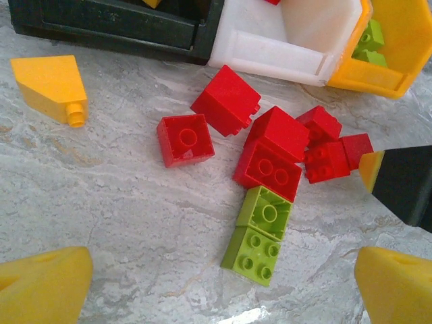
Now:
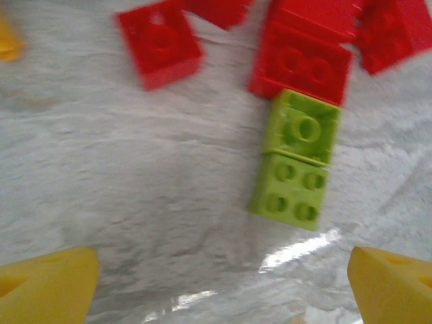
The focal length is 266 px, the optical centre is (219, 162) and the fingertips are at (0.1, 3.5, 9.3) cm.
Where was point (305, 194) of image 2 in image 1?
[264, 259]
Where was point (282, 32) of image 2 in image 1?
[262, 148]
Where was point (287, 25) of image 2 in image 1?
[265, 145]
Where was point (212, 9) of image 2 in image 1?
[220, 123]
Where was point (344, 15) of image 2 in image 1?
[298, 147]
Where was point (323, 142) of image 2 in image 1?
[279, 224]
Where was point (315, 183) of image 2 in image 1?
[271, 252]
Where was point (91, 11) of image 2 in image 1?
[139, 105]
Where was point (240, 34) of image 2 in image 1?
[232, 140]
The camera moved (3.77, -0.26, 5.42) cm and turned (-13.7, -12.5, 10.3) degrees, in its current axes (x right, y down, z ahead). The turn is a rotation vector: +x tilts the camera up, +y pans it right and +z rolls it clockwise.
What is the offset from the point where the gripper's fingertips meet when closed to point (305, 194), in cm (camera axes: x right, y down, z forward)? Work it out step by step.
In image 1: (264, 259)
Lens distortion: small
Without the rotation = (264, 259) rotated by (13.7, 12.5, -10.3) degrees = (334, 181)
Disparity in x = 334 - 305 = 29 px
Pixels from centre = 334 - 219 = 115 px
Depth = (focal length * move right - pixels from centre * move ahead) / disparity = (266 * 3.77 - 115 * 5.42) / 29 = (1002.82 - 623.3) / 29 = 379.52 / 29 = 13.1 cm
Right of the camera = (x - centre x) * depth / focal length = (305 - 219) * 13.1 / 266 = 4.2 cm
Down from the camera = (y - centre y) * depth / focal length = (194 - 162) * 13.1 / 266 = 1.6 cm
Offset = (right, down, depth) - fingertips = (4.2, 1.6, 13.1) - (0.1, 3.5, 9.3) = (4.1, -1.9, 3.8) cm
Between the fingers? no
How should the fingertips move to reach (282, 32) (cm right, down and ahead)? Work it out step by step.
In image 1: (262, 148)
Lens distortion: small
Without the rotation = (262, 148) rotated by (13.7, 12.5, -10.3) degrees = (319, 65)
Disparity in x = 319 - 282 = 37 px
Pixels from centre = 319 - 219 = 100 px
Depth = (focal length * move right - pixels from centre * move ahead) / disparity = (266 * 3.77 - 100 * 5.42) / 37 = (1002.82 - 542) / 37 = 460.82 / 37 = 12.5 cm
Right of the camera = (x - centre x) * depth / focal length = (282 - 219) * 12.5 / 266 = 3.0 cm
Down from the camera = (y - centre y) * depth / focal length = (32 - 162) * 12.5 / 266 = -6.1 cm
Offset = (right, down, depth) - fingertips = (3.0, -6.1, 12.5) - (0.1, 3.5, 9.3) = (2.9, -9.6, 3.2) cm
Between the fingers? no
